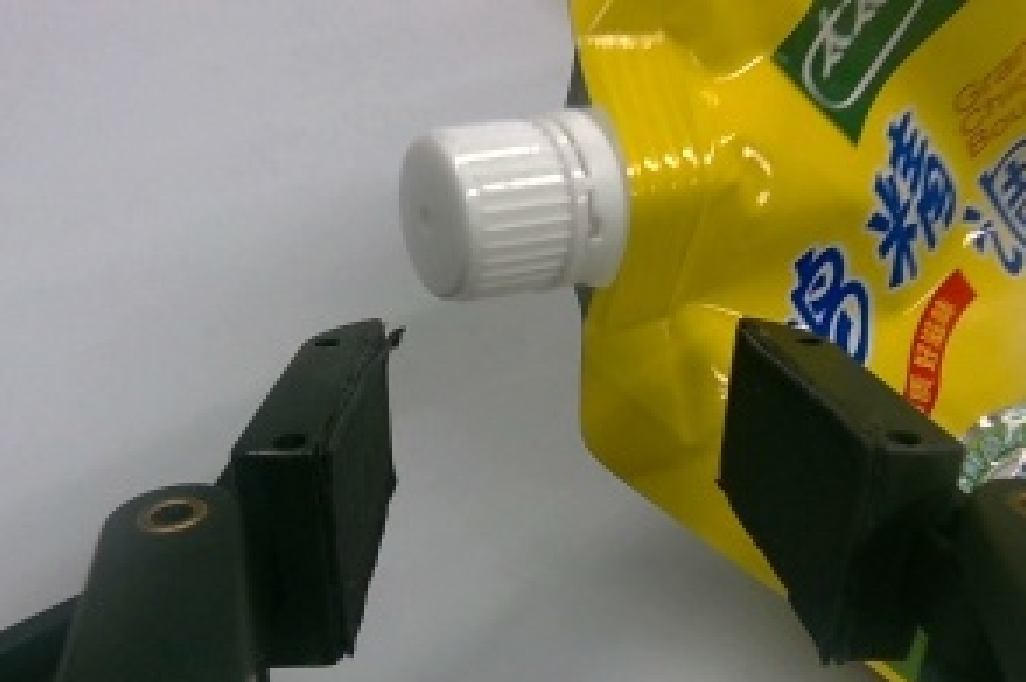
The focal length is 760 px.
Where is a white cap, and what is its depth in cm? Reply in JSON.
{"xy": [513, 201], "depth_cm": 8.9}
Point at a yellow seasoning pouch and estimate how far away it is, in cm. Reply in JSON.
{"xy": [940, 176], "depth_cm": 11.8}
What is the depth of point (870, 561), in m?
0.079
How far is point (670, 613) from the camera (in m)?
0.166
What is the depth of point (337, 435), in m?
0.080
